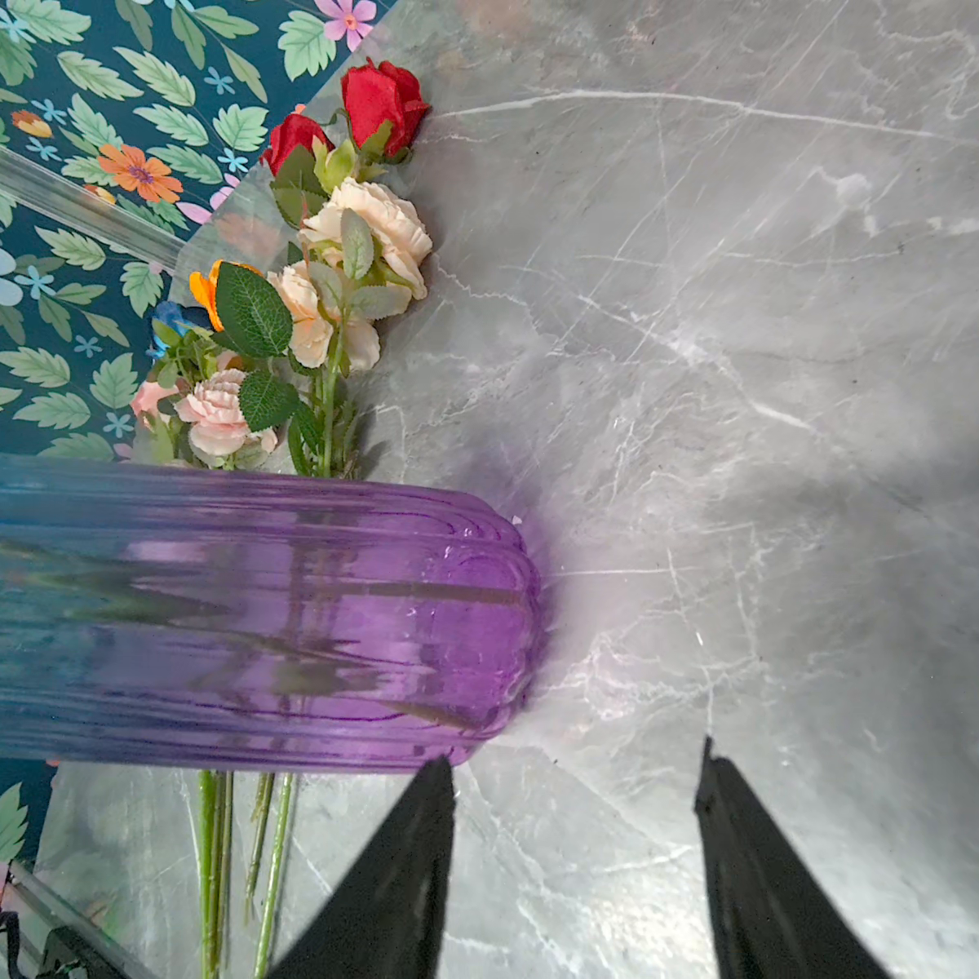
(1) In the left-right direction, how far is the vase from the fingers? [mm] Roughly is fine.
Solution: left 124 millimeters
